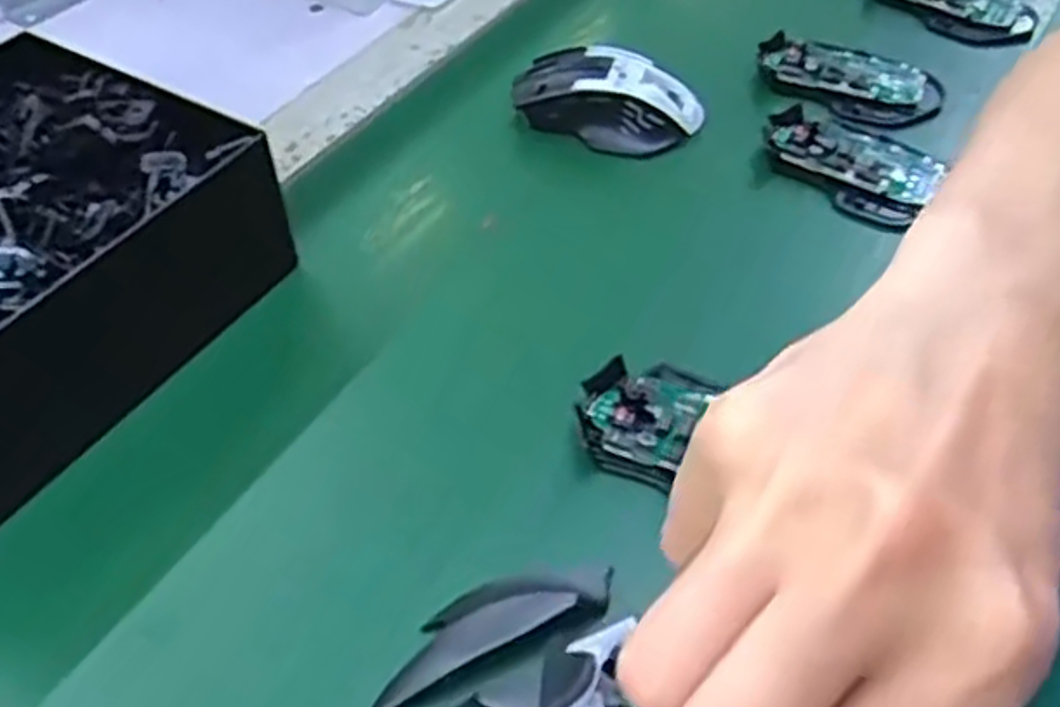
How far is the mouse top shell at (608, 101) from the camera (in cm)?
60.9
